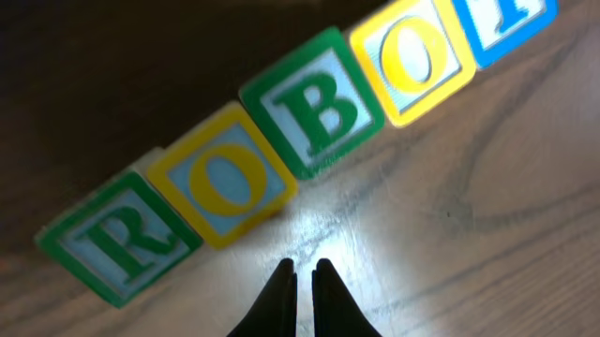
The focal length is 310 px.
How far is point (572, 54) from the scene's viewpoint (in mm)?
128

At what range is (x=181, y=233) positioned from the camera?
0.080m

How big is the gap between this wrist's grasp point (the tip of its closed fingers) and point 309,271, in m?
0.032

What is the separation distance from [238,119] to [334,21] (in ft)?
0.177

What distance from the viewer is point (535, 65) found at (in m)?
0.126

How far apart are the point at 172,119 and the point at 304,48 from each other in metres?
0.051

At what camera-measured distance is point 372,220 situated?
12.6cm

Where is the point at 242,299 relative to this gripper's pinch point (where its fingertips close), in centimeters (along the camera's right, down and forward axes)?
(-2.3, 1.9, 2.7)

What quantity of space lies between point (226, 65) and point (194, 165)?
4.0 centimetres

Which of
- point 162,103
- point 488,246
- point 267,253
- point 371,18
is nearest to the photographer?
point 371,18

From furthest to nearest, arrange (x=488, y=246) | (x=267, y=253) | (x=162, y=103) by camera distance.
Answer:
(x=488, y=246), (x=267, y=253), (x=162, y=103)

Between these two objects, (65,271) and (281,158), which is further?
(65,271)

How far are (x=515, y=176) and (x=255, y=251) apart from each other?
120 millimetres

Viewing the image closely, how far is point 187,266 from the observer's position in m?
0.113

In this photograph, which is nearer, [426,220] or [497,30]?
[497,30]

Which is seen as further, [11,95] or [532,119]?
[532,119]

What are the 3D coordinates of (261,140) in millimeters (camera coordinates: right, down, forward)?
(-11, -7, 79)

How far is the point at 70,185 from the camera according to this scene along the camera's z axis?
0.098 metres

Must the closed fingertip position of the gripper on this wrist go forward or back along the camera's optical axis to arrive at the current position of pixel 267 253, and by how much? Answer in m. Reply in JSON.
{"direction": "forward", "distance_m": 0.024}

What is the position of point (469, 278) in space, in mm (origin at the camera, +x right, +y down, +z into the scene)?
(81, 53, 146)

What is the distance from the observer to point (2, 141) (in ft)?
0.299

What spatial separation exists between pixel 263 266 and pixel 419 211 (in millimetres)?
69

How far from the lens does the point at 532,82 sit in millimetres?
127

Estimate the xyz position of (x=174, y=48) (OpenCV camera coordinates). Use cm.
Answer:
(-4.0, -3.8, 9.5)

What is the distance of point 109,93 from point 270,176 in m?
0.059

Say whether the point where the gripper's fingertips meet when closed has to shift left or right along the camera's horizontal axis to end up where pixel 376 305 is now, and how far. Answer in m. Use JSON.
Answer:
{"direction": "right", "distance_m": 0.035}

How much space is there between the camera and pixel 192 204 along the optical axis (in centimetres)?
7.9
